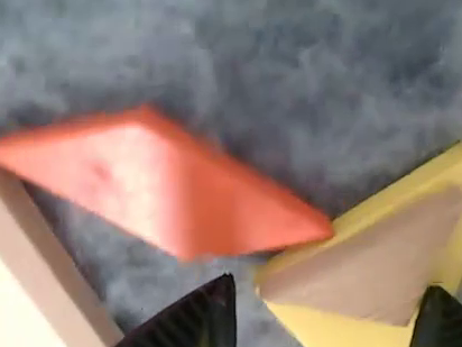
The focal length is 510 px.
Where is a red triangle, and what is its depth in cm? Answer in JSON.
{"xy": [130, 166], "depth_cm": 10.2}
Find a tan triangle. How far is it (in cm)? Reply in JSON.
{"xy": [372, 275], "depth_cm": 11.2}
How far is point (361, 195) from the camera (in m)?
0.12
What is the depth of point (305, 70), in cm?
10.2
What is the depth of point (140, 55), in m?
0.10
